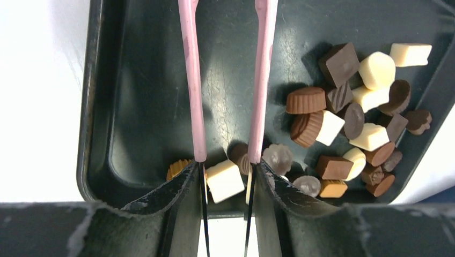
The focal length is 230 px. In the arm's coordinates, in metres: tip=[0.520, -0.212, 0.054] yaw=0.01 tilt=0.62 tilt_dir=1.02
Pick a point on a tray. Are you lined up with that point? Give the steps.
Tray: at (134, 139)
Where the gripper would land, going straight down: (211, 136)
Gap right in the image: about -0.055 m
Gap up in the image: about 0.007 m
Image right, in the arm's axes = (cos(yaw), sin(yaw)) = (cos(0.01), sin(0.01)) = (1.000, 0.010)
Image up, in the arm's axes = (-sin(yaw), cos(yaw)) = (-0.010, 1.000)
Move = gap right * image right + gap up * image up = -0.055 * (1.000, 0.010) + 0.007 * (-0.010, 1.000) = (-0.055, 0.006) m
Target = tip + move = (0.520, -0.212) + (-0.055, 0.006) = (0.465, -0.206) m
Length of the move = sqrt((-0.055)^2 + 0.006^2) = 0.055 m
Lined up (within 0.02 m)? 0.055 >= 0.02, so no
